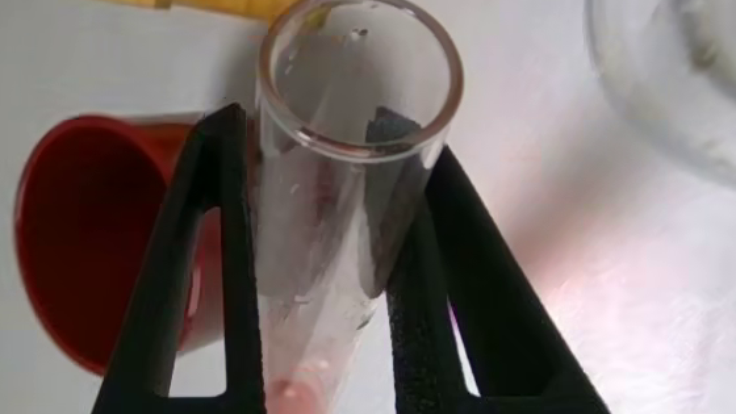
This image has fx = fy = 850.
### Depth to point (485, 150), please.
28.7 centimeters.

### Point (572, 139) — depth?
27.2 centimeters.

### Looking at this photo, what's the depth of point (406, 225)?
11.1 centimeters.

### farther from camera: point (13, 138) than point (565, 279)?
Yes.

